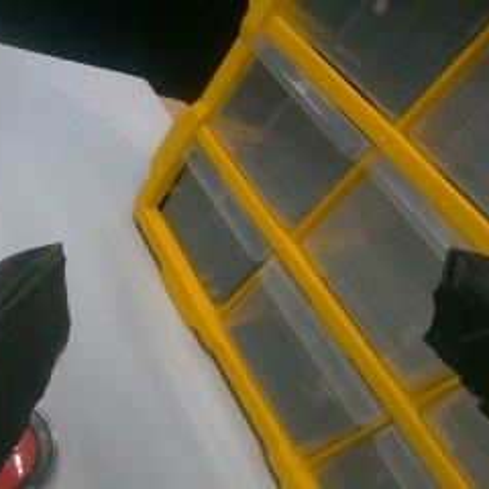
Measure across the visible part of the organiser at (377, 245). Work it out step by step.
Real span ≈ 7.7 cm
Opposite edges: (350, 312), (454, 232)
Span in pixels = √((454 − 350)² + (312 − 232)²) = 131 px
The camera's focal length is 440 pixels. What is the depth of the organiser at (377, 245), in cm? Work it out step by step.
Distance from the camera = focal length × real span / span in pixels = 440 × 7.7 / 131 = 25.9 cm
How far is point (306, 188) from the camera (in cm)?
29.2
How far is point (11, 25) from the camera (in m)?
0.507
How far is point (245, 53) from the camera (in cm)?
31.4
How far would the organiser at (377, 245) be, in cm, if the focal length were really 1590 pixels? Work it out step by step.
Distance from the camera = focal length × real span / span in pixels = 1590 × 7.7 / 131 = 93.5 cm
